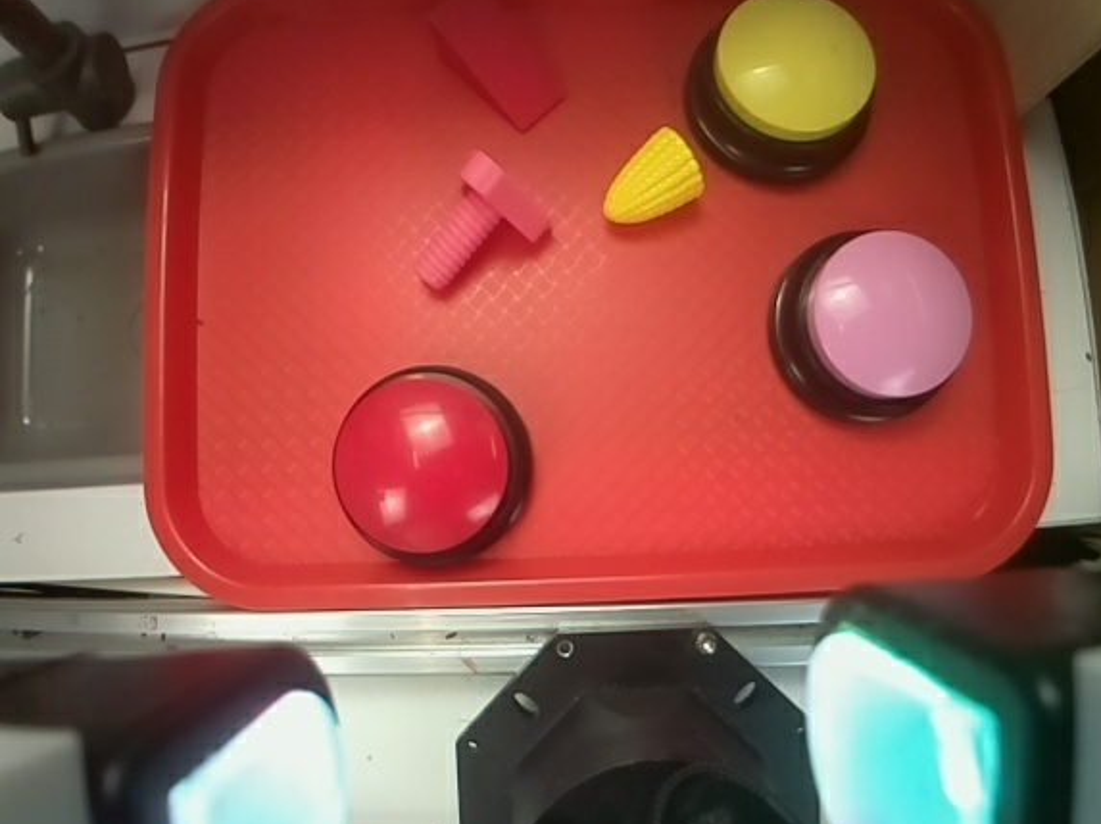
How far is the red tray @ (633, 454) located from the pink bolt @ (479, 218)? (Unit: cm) 12.2cm
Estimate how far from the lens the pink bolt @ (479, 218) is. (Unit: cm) 26.7cm
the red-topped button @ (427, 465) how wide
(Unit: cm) 8.2cm
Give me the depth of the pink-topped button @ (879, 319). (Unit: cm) 26.1cm
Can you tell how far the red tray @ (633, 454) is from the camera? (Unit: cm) 28.9cm
